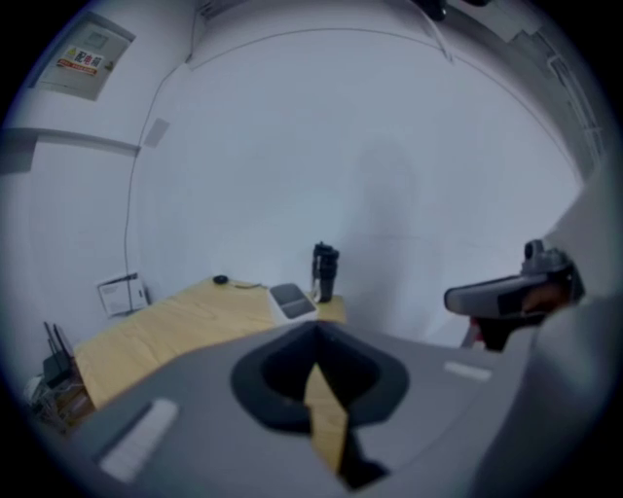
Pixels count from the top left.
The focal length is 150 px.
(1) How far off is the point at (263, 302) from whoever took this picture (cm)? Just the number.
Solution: 47.1
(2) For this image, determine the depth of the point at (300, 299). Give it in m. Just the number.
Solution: 0.397
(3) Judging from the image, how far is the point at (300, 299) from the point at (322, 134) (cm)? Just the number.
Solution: 57.2
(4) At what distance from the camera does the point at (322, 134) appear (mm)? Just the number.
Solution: 461
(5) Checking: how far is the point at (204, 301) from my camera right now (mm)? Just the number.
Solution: 419
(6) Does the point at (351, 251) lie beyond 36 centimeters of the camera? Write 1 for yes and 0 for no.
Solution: 1
